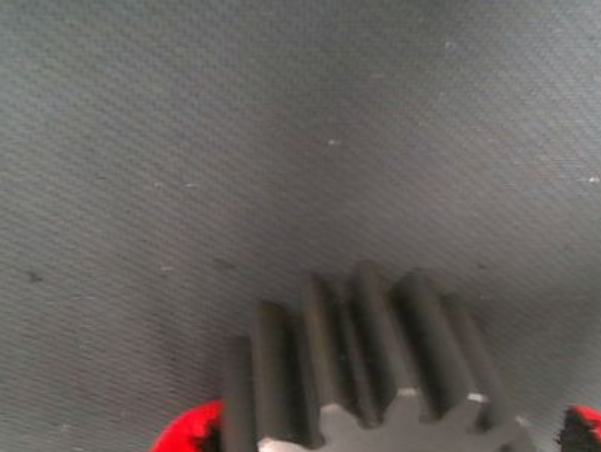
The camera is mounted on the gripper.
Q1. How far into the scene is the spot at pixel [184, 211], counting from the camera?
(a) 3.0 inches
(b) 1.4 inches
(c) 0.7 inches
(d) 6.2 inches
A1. (a) 3.0 inches

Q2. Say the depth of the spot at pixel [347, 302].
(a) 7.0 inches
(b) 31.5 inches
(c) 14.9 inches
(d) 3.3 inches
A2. (d) 3.3 inches

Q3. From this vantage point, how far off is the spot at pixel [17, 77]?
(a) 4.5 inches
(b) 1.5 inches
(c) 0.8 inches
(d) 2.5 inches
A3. (d) 2.5 inches

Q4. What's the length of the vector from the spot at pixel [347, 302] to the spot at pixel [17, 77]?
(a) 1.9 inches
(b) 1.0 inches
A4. (a) 1.9 inches

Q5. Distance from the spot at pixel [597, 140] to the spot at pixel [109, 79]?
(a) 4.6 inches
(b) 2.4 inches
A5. (b) 2.4 inches

